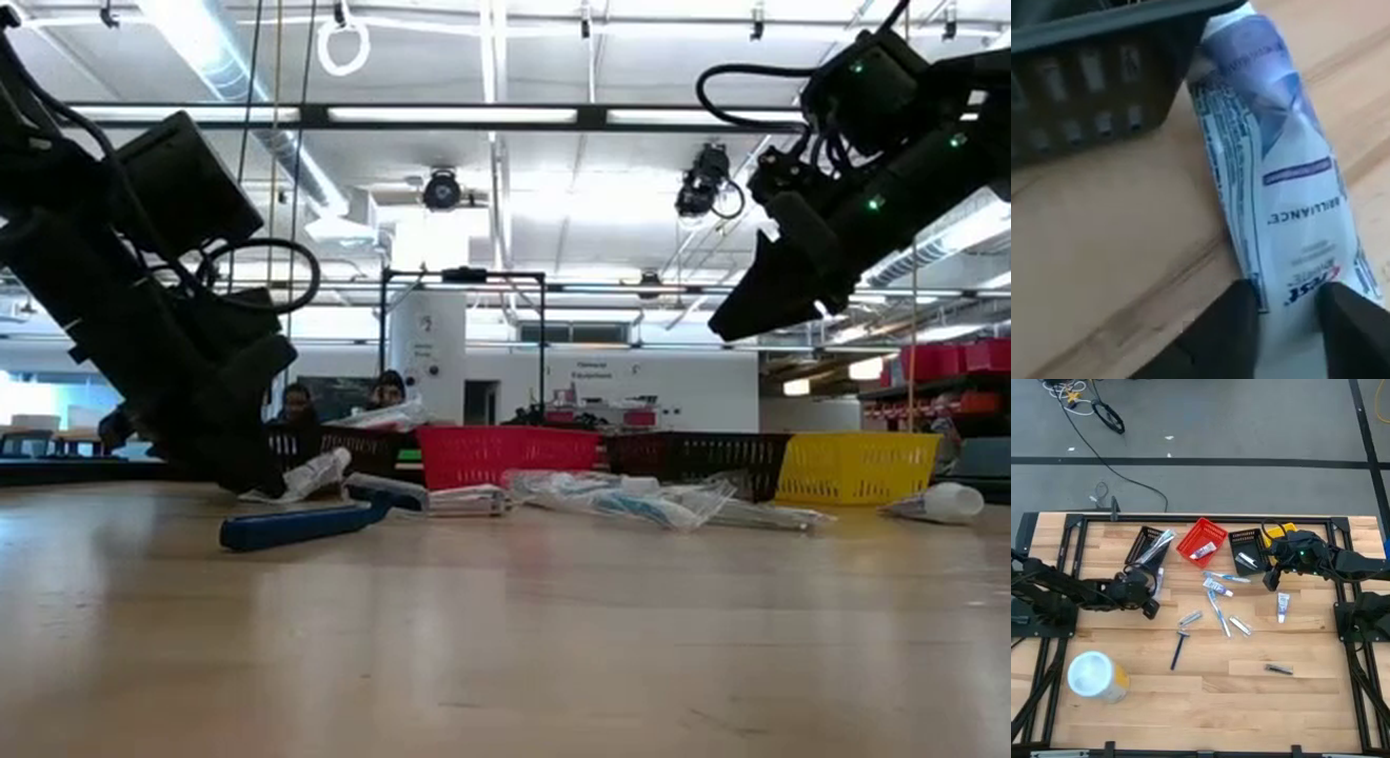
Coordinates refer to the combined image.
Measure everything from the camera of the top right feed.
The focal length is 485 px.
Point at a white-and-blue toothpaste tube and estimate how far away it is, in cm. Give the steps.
Pixel: (1273, 188)
Opposite edges: (1222, 211), (1342, 185)
Span in pixels = sqrt((1342 - 1222)^2 + (211 - 185)^2) = 123 px
Real span: about 2.6 cm
Distance from the camera = focal length * real span / span in pixels = 485 * 2.6 / 123 = 10.3 cm
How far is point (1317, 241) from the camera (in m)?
0.10
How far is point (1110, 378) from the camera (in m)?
0.10
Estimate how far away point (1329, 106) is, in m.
0.13
